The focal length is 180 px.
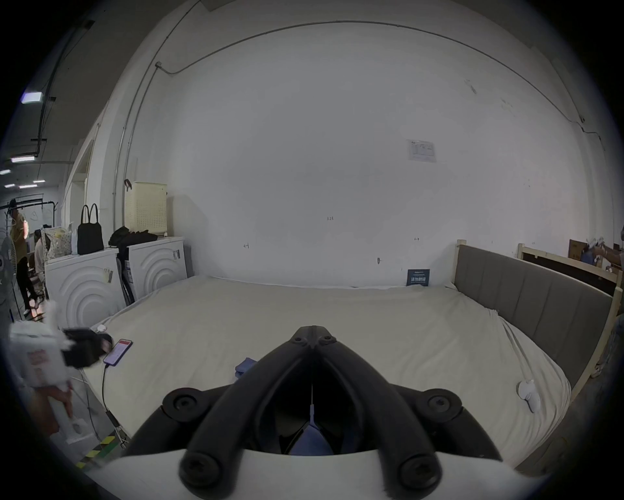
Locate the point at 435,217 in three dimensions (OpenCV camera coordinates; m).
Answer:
(0.869, -0.229, 1.107)

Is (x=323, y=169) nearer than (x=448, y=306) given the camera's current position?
No

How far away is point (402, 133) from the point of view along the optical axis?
1.054 metres

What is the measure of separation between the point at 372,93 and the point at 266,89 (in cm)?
88.6

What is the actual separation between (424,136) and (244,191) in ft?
4.736

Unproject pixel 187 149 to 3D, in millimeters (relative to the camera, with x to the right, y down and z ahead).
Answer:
(-1247, -1003, 1384)

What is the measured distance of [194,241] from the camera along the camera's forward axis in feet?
4.896

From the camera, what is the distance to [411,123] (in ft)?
3.353

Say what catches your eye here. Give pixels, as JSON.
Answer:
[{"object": "grey headboard", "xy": [526, 295]}]

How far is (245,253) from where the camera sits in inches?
55.12

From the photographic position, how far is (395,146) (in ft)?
3.552

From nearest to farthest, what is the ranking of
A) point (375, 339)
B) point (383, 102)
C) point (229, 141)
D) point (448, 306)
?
point (375, 339), point (448, 306), point (383, 102), point (229, 141)

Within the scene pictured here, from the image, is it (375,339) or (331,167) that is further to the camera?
(331,167)

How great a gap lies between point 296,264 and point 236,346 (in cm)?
81.3

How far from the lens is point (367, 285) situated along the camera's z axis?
127.1cm

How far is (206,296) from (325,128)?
138.4 cm

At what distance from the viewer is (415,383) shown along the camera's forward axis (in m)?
0.385

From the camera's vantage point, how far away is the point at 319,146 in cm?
117.8
